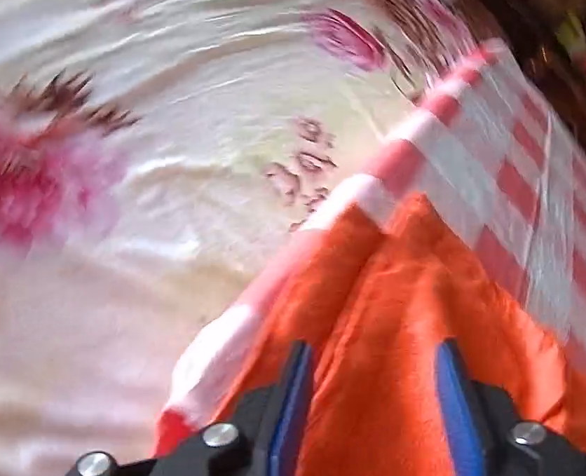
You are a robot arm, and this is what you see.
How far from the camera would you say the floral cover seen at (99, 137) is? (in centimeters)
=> 29.7 cm from the camera.
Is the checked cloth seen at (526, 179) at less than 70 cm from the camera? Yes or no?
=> yes
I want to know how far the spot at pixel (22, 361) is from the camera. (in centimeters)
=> Somewhere near 20.5 cm.
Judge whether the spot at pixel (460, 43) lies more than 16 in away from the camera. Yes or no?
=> yes
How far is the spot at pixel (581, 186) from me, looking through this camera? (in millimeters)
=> The spot at pixel (581, 186) sits about 461 mm away.
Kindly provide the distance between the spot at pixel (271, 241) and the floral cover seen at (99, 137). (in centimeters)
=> 15.8 cm
